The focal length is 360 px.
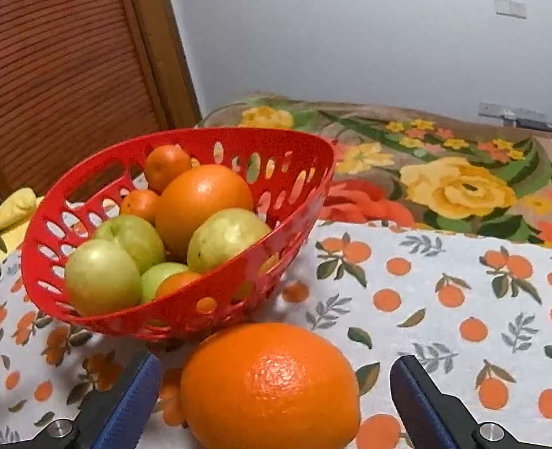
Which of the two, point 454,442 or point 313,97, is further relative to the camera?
point 313,97

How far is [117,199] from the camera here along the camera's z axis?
31.6cm

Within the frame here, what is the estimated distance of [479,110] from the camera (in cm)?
171.6

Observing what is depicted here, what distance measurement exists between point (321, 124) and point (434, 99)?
3.331 ft

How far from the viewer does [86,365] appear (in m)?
0.24

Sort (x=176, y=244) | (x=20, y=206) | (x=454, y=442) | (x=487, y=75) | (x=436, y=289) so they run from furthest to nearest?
(x=487, y=75), (x=20, y=206), (x=176, y=244), (x=436, y=289), (x=454, y=442)

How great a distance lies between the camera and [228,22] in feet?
6.36

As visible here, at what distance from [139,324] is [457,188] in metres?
0.84

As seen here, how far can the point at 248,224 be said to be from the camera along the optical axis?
0.718 ft

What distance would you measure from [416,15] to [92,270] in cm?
195.6

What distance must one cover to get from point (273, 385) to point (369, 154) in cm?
96.6

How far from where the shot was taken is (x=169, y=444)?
0.581ft

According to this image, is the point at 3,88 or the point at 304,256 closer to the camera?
the point at 304,256

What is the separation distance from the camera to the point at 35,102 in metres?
0.79

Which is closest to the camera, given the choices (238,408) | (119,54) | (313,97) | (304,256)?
(238,408)

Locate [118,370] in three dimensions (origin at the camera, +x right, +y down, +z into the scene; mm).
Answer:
(-117, 105, 228)

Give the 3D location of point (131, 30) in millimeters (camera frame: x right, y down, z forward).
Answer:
(-507, -704, 1066)

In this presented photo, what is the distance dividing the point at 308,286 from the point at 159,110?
121.1 centimetres

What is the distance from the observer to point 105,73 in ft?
3.32

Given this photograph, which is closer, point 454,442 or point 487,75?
point 454,442

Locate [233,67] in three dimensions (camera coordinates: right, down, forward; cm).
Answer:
(-26.9, -101.9, 214.0)

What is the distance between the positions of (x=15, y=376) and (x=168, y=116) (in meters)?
1.23

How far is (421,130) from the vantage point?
1.09m
